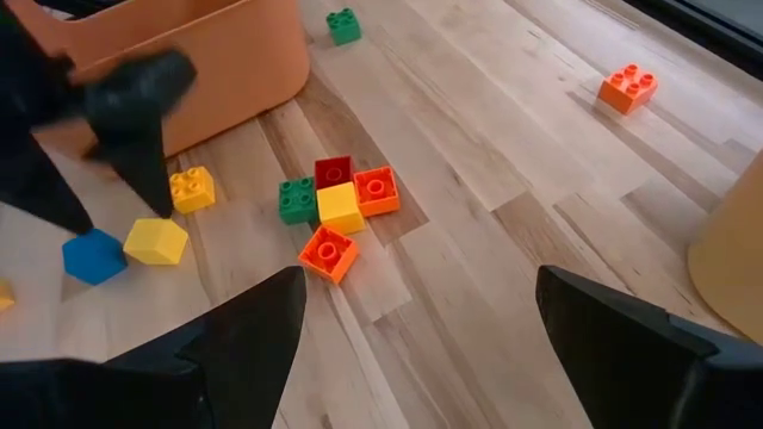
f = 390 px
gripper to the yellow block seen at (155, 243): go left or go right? left
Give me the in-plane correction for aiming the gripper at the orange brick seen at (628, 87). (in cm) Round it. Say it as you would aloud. right nineteen centimetres, up four centimetres
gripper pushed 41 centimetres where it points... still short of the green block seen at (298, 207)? no
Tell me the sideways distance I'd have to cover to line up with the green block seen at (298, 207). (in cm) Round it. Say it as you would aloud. left eight centimetres
